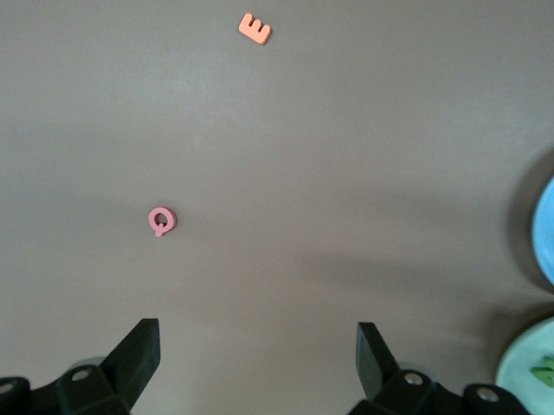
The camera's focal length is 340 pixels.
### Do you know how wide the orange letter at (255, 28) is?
0.8 inches

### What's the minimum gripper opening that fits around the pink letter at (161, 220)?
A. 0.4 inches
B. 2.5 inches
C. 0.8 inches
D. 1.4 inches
D.

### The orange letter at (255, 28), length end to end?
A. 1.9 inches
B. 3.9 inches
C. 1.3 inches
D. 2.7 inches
C.

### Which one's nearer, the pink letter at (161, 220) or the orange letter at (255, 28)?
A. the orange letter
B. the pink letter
A.

